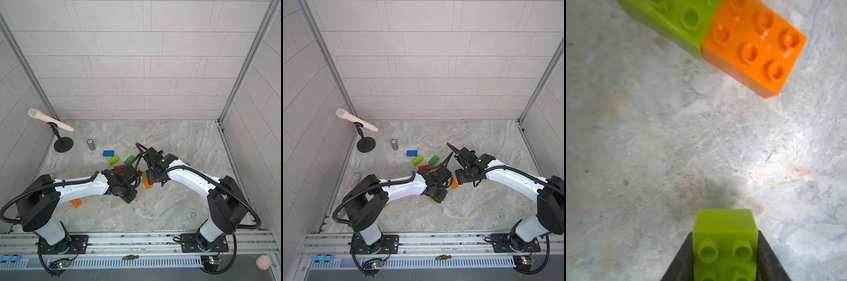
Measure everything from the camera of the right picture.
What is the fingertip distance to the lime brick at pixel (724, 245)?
22 millimeters

